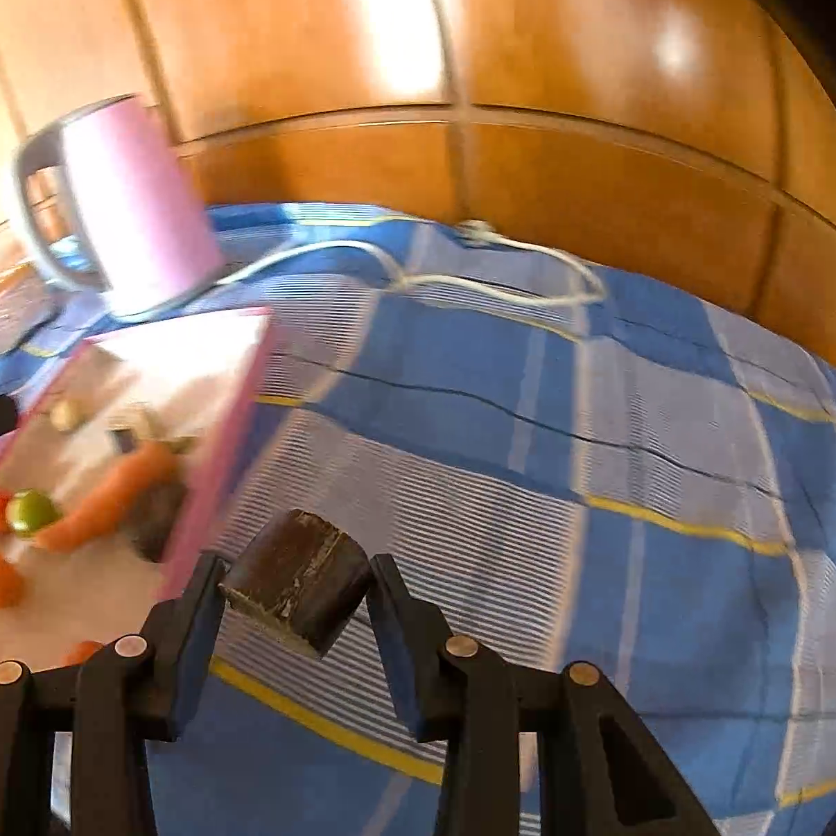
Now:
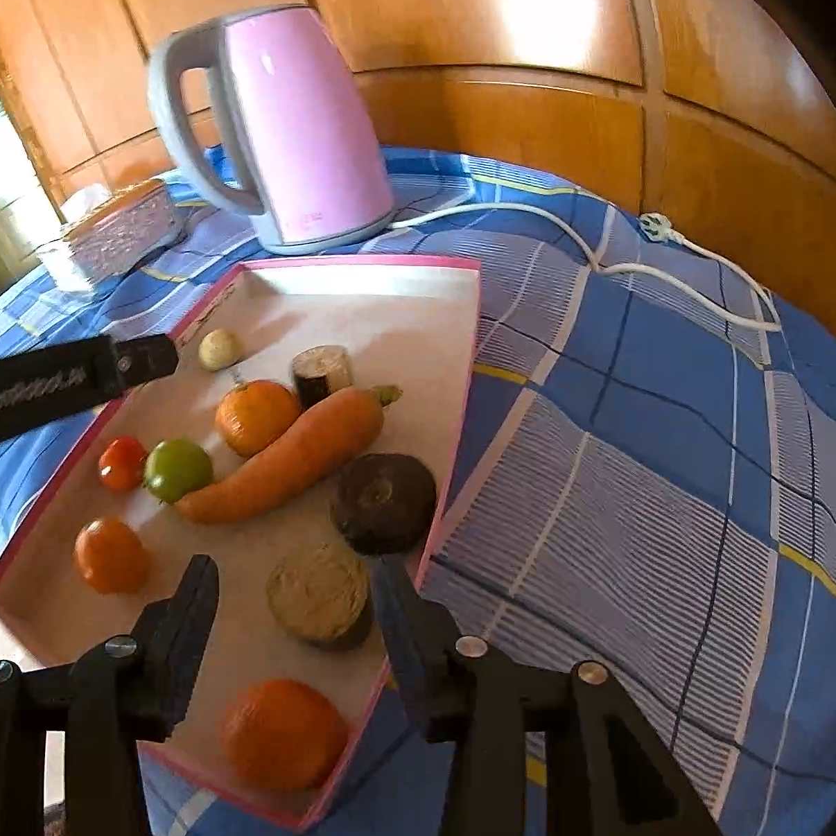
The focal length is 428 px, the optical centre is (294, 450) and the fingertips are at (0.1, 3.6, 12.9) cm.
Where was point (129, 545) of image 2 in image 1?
[6, 574]
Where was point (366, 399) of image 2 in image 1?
[159, 442]
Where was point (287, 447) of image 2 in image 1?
[103, 487]
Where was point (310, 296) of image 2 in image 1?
[137, 360]
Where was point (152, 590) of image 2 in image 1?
[26, 605]
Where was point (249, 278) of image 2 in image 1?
[95, 350]
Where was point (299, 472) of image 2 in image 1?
[110, 503]
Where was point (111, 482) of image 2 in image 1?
out of view
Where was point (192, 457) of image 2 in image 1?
[38, 503]
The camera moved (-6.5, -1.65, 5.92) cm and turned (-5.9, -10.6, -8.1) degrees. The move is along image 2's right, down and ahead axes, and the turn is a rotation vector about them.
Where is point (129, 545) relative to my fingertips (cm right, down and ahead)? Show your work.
Match in image 1: (6, 574)
Lens distortion: too large to triangulate
Depth ≈ 17.2 cm
Right of the camera ≈ -7.1 cm
Down from the camera ≈ 4.1 cm
From the fingertips = (right, down, depth) − fingertips = (-7.1, 4.1, 17.2) − (0.1, 3.6, 12.9) = (-7.2, 0.5, 4.3) cm
Would the fingertips close on that exact spot? no
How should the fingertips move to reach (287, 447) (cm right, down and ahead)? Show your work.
Match in image 1: (103, 487)
Lens distortion: too large to triangulate
Depth ≈ 18.3 cm
Right of the camera = (x − centre x) × depth / focal length = (287 − 294) × 18.3 / 428 = -0.3 cm
Down from the camera = (y − centre y) × depth / focal length = (447 − 450) × 18.3 / 428 = -0.1 cm
From the fingertips = (right, down, depth) − fingertips = (-0.3, -0.1, 18.3) − (0.1, 3.6, 12.9) = (-0.4, -3.7, 5.4) cm
Would the fingertips close on that exact spot? no
